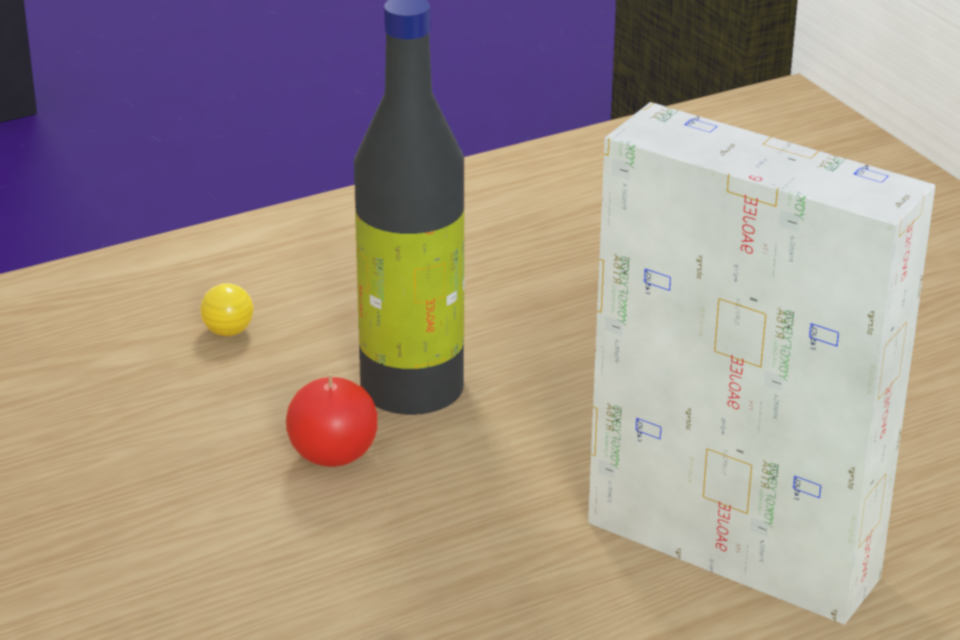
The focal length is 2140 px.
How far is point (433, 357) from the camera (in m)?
1.513
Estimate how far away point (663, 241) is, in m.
1.285
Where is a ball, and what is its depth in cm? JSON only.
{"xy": [226, 309], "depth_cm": 159.5}
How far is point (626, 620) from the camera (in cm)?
134.8
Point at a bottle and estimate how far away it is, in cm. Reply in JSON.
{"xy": [410, 232], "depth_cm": 145.4}
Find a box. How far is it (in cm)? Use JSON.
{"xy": [753, 354], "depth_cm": 128.7}
